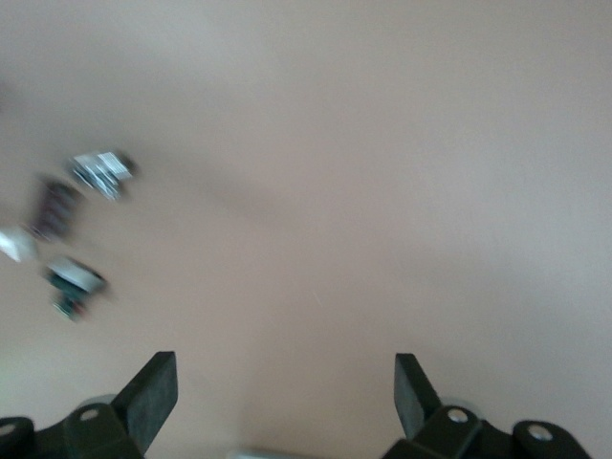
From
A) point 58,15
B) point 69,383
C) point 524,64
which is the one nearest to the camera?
point 524,64

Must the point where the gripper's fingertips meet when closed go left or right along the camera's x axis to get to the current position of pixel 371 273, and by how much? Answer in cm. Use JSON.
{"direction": "right", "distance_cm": 7.8}

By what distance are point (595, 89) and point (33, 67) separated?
55.5cm

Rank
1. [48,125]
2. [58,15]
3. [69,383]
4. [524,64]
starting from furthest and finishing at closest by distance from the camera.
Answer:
1. [69,383]
2. [48,125]
3. [58,15]
4. [524,64]

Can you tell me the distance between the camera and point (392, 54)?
1.151ft

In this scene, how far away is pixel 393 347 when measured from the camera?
0.419m

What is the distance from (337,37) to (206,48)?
129mm

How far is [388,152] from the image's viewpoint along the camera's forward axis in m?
0.371

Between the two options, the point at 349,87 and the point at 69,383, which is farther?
the point at 69,383

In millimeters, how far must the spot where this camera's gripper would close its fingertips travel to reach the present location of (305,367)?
286

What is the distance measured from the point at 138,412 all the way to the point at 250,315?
12.20 inches

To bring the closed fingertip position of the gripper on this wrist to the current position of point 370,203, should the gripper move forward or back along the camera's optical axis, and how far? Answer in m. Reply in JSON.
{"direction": "forward", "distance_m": 0.220}

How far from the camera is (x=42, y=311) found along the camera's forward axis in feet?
1.465

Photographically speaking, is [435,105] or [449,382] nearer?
[435,105]

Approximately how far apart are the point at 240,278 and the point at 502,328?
29.4 cm

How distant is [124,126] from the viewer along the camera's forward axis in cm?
38.8

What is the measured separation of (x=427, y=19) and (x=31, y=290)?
52.8 centimetres

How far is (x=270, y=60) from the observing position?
361 millimetres

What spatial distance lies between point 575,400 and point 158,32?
59.5cm

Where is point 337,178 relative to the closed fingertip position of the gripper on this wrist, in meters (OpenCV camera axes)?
(0.039, -0.119, 0.217)

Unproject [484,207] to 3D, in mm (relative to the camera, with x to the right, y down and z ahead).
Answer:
(178, -27, 375)

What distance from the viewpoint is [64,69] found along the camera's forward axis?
14.95 inches

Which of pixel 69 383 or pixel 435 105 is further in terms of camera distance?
pixel 69 383

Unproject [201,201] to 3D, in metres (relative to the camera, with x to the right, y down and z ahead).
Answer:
(-0.116, -0.035, 0.399)

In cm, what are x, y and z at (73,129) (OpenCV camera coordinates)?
(-25.3, -11.1, 39.3)

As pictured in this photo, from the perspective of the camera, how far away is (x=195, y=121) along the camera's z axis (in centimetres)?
38.1

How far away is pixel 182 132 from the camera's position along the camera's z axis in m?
0.384
